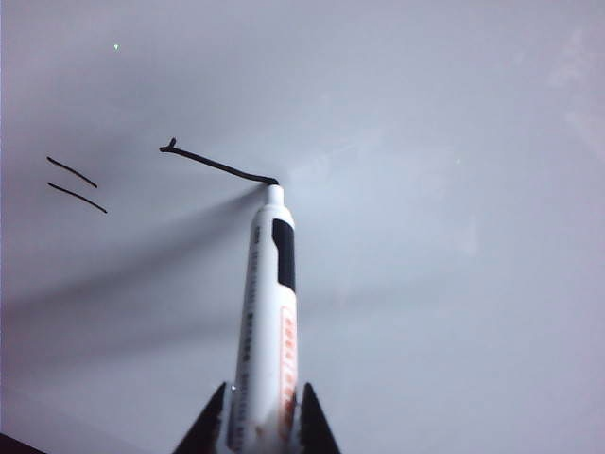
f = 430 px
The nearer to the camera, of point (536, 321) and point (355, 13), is point (355, 13).
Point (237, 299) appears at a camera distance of 21 cm.
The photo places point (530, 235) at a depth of 16 cm.
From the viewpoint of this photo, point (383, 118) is 15 cm away.
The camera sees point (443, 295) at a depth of 18 cm.
